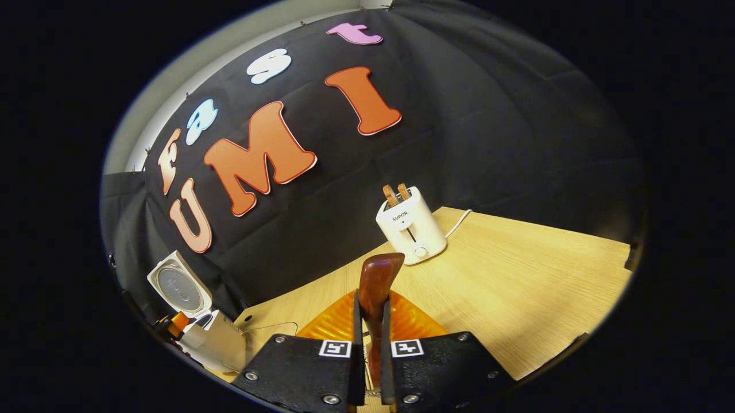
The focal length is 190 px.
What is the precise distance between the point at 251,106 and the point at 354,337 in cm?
80.7

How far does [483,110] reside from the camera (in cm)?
44.2

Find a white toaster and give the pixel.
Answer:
(410, 226)

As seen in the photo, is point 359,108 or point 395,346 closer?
point 395,346

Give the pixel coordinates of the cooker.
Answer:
(215, 341)

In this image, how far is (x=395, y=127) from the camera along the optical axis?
0.594m

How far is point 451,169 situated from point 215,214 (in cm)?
100.1

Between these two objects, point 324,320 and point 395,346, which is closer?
point 395,346

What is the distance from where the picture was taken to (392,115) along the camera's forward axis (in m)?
0.573

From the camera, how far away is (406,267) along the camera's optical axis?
1.608 ft

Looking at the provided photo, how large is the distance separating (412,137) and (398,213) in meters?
0.368

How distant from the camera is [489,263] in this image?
310mm

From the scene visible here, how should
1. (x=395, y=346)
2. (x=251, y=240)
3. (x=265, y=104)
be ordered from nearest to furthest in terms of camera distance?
(x=395, y=346) → (x=265, y=104) → (x=251, y=240)

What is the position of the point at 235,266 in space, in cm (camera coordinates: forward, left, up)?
(64.2, 60.8, -28.6)

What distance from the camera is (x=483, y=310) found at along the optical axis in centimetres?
21.5

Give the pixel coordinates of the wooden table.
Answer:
(517, 287)

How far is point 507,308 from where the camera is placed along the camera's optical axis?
0.601 feet

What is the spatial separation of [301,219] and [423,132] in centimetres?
58.3

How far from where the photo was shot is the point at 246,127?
50.7 cm

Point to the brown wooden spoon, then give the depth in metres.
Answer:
(376, 277), 0.106 metres

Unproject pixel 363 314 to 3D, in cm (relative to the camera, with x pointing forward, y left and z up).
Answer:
(11.1, 0.3, -8.3)
